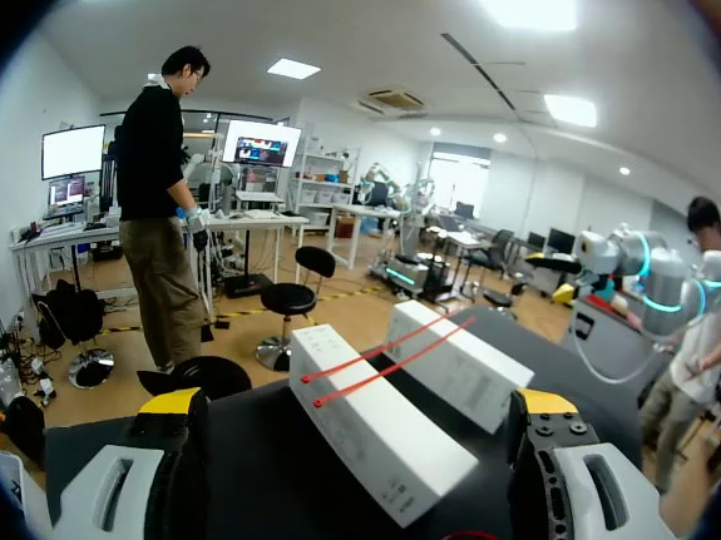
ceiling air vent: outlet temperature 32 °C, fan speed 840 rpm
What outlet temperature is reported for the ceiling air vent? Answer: The ceiling air vent's outlet temperature is 32 °C.
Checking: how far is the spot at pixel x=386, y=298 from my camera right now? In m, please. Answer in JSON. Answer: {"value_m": 2.69}
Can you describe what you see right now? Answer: I see two long white boxes on a dark surface in front of my gripper, in a bright lab with two people, robot arms, desks, monitors and stools.
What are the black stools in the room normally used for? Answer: Sitting on.
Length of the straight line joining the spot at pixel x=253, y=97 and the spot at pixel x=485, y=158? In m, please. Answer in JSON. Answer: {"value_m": 4.85}
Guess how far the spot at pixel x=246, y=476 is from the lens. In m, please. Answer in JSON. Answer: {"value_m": 0.22}
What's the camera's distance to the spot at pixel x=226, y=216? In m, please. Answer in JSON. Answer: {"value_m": 1.68}
